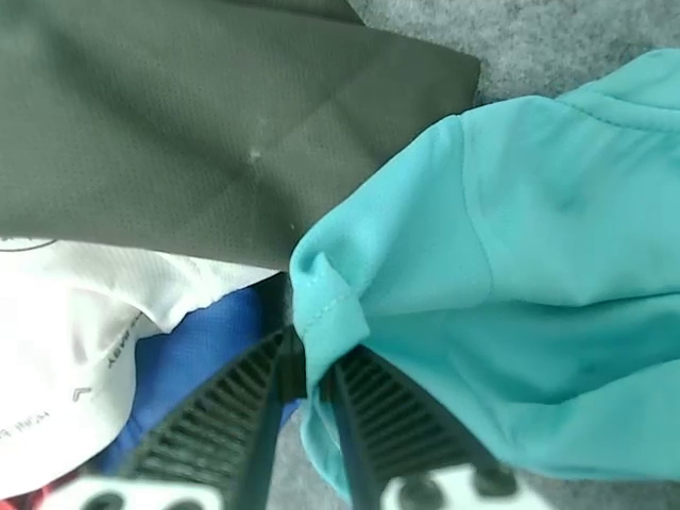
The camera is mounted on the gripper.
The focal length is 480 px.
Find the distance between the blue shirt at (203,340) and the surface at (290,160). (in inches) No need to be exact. ~3 in
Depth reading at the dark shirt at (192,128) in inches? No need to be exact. Depth: 5 in.
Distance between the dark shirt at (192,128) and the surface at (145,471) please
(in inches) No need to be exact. About 3 in.
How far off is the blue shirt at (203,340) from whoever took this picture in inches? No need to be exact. Roughly 7 in from the viewpoint.
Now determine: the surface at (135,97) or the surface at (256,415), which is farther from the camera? The farther one is the surface at (135,97).
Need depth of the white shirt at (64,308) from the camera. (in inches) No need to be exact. I'd estimate 5 in.
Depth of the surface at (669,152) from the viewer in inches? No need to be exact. 7 in or so.
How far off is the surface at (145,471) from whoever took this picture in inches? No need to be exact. Somewhere near 3 in.
